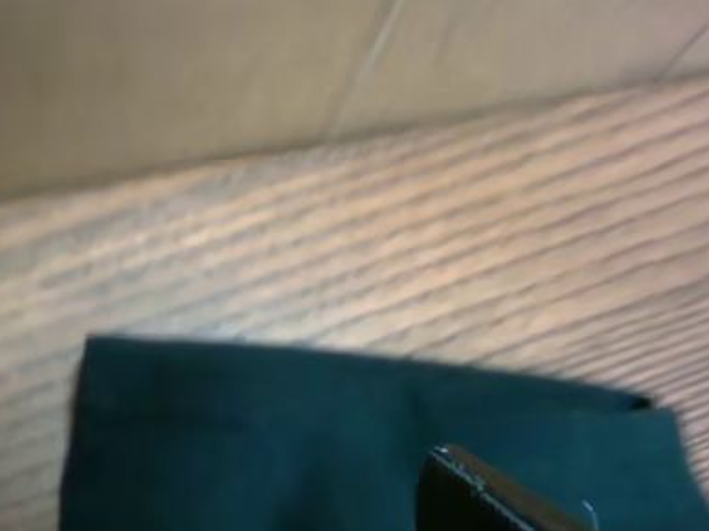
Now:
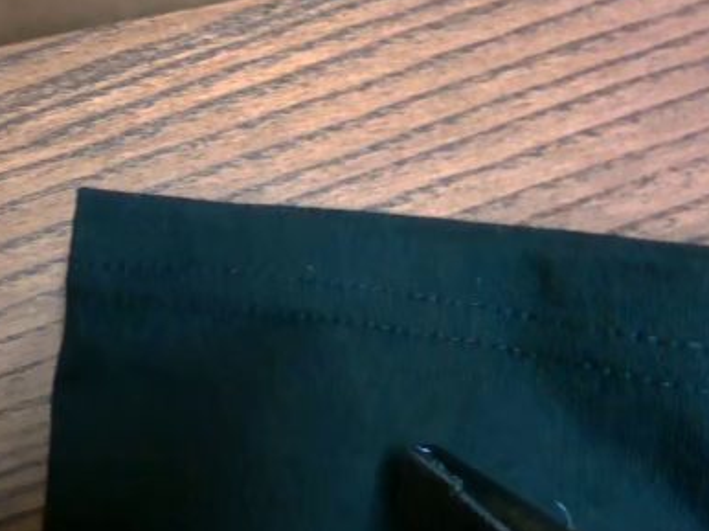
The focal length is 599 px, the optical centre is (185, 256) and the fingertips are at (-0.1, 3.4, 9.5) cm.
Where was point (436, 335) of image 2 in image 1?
[342, 439]
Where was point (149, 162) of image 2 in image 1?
[135, 302]
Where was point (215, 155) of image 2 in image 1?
[184, 296]
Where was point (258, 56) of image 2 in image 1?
[216, 217]
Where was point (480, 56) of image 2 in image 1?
[381, 221]
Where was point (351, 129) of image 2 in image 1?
[286, 277]
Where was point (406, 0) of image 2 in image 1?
[328, 176]
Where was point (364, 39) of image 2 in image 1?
[296, 206]
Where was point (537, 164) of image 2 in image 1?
[421, 307]
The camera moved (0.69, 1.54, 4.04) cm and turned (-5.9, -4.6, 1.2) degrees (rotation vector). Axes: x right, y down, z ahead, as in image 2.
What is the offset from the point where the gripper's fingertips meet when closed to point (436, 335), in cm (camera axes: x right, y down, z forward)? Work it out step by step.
Match in image 1: (342, 439)
Lens distortion: small
Corrected for the turn = (342, 439) rotated by (5.9, 4.6, -1.2) degrees = (393, 373)
Shift in x = 393 − 436 = -43 px
Pixels from centre = 393 − 185 = 208 px
Depth = (focal length × move right − pixels from centre × move ahead) ÷ shift = (599 × 0.69 − 208 × 4.04) ÷ (-43) = (413.31 − 840.32) ÷ (-43) = -427.01 ÷ (-43) = 9.9 cm
Right of the camera = (x − centre x) × depth ÷ focal length = (436 − 185) × 9.9 ÷ 599 = 4.1 cm
Down from the camera = (y − centre y) × depth ÷ focal length = (335 − 256) × 9.9 ÷ 599 = 1.3 cm
From the fingertips = (right, down, depth) − fingertips = (4.1, 1.3, 9.9) − (-0.1, 3.4, 9.5) = (4.2, -2.1, 0.4) cm
Would the fingertips close on that exact spot? maybe
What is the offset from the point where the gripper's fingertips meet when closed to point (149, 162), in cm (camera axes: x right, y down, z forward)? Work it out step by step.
Match in image 1: (135, 302)
Lens distortion: small
Corrected for the turn = (135, 302) rotated by (5.9, 4.6, -1.2) degrees = (184, 241)
Shift in y = 241 − 162 = 79 px
Pixels from centre = 241 − 256 = -15 px
Depth = (focal length × move down − pixels from centre × move ahead) ÷ shift = (599 × 1.54 − (-15) × 4.04) ÷ 79 = (922.46 − (-60.6)) ÷ 79 = 983.06 ÷ 79 = 12.4 cm
Right of the camera = (x − centre x) × depth ÷ focal length = (149 − 185) × 12.4 ÷ 599 = -0.7 cm
Down from the camera = (y − centre y) × depth ÷ focal length = (162 − 256) × 12.4 ÷ 599 = -1.9 cm
From the fingertips = (right, down, depth) − fingertips = (-0.7, -1.9, 12.4) − (-0.1, 3.4, 9.5) = (-0.6, -5.3, 2.9) cm
Would the fingertips close on that exact spot? no
